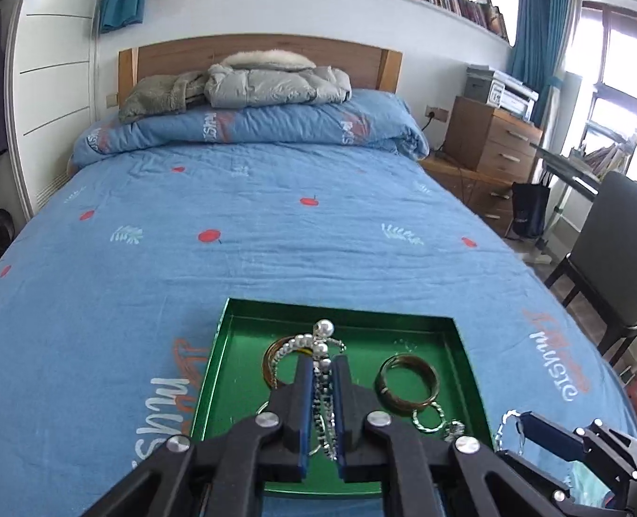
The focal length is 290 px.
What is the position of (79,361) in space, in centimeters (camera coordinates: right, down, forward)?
(-31.0, 12.1, 25.9)

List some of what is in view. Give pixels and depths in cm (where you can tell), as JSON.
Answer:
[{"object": "green tray", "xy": [233, 328], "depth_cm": 34.0}, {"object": "silver pearl necklace", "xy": [320, 342]}, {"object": "dresser", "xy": [492, 136], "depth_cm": 132.4}]

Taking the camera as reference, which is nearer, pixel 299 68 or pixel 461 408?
pixel 461 408

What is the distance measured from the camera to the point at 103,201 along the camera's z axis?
0.59 metres

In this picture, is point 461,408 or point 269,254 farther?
point 269,254

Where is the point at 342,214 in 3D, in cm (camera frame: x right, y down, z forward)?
(5.2, -9.7, 63.0)

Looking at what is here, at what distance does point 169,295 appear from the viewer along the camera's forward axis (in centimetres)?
37.2

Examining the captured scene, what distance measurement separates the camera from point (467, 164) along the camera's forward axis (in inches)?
60.30

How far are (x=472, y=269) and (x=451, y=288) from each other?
0.353 feet

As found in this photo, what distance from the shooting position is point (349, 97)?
3.716ft

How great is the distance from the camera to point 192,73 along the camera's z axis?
0.97m

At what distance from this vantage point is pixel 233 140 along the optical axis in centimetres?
101.5

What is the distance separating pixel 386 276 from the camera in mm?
475

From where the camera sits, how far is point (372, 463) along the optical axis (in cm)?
6.1

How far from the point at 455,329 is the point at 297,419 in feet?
1.08

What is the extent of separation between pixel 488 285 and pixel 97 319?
671 millimetres

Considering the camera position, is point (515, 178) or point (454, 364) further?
point (515, 178)
